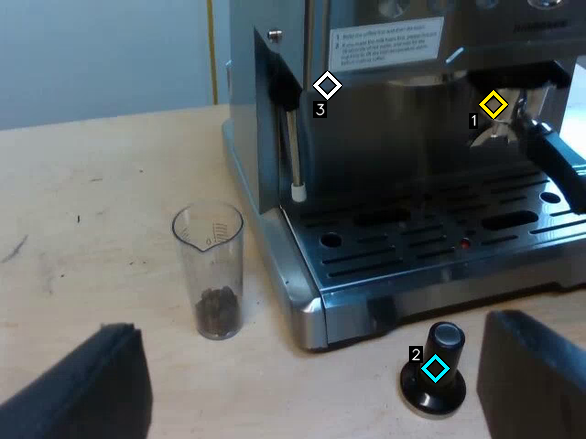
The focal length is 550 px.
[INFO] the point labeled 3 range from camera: 0.325 metres.
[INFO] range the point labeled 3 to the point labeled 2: 0.213 metres.
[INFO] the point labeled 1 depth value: 0.438 metres.
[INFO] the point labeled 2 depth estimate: 0.398 metres.
